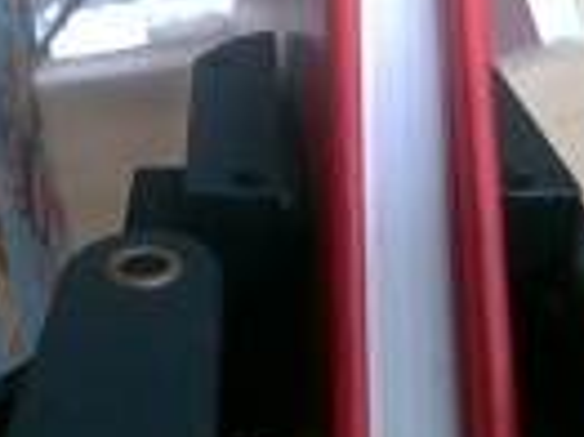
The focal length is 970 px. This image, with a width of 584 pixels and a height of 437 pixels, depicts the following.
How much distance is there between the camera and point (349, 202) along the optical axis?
0.239 ft

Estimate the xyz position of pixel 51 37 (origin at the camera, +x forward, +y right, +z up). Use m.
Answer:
(0.320, -0.082, 0.061)

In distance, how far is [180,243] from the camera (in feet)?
0.25

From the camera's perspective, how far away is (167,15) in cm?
33.8

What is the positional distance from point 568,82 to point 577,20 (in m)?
0.18

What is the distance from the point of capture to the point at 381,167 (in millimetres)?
74

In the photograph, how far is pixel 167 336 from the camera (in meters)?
0.07

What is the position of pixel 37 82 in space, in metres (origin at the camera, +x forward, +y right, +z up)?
(0.317, -0.085, 0.045)

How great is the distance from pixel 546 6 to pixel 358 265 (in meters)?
0.18

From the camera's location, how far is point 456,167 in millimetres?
75

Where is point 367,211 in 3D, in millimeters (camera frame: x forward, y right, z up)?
(73, 6, 1)

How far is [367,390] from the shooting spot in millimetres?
70

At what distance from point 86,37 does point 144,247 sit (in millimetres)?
263

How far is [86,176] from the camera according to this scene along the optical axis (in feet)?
1.05

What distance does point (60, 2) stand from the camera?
1.055 ft
